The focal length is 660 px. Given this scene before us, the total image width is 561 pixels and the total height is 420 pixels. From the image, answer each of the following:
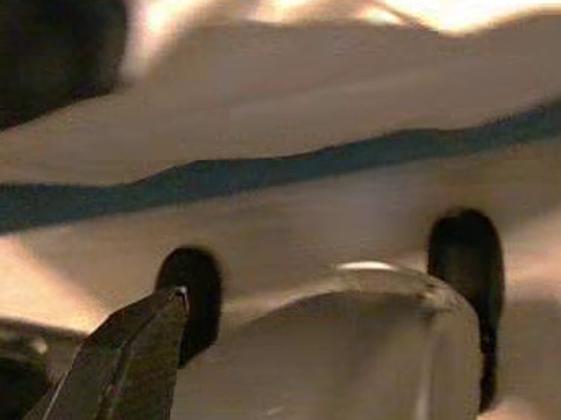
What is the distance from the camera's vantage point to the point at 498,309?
0.588 meters

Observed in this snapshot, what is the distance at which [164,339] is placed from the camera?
3.87 inches

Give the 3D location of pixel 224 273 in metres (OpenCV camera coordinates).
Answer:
(-0.054, 0.064, 0.662)

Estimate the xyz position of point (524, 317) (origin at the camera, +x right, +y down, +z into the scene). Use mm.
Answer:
(227, 101, 597)

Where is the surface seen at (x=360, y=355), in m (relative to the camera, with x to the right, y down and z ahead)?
(0.026, 0.046, 0.207)

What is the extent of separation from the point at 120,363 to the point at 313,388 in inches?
4.21

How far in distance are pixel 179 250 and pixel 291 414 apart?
1.672 feet

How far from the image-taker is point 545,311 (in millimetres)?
592

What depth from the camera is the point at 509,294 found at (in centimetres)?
59.6

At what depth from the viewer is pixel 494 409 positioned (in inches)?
23.44

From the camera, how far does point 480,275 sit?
1.891 ft

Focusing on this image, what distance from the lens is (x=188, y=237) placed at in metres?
0.672

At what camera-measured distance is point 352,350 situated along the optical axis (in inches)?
8.19

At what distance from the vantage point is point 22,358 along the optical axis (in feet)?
1.437
